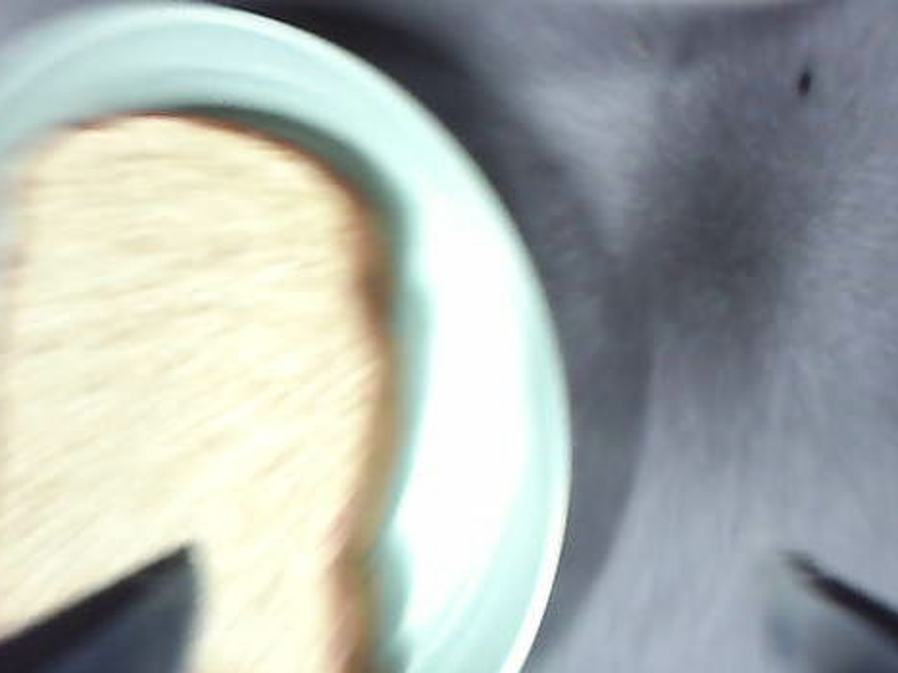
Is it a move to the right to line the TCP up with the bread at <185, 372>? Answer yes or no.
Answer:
no
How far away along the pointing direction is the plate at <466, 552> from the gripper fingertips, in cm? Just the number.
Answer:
5.9
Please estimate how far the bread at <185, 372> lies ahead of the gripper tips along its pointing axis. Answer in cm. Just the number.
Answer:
7.1
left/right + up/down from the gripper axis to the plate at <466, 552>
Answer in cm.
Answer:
left by 0.4 / down by 3.4
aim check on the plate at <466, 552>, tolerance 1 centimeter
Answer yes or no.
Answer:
no
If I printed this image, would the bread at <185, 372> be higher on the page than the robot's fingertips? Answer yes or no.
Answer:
yes
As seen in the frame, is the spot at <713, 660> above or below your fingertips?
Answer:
below
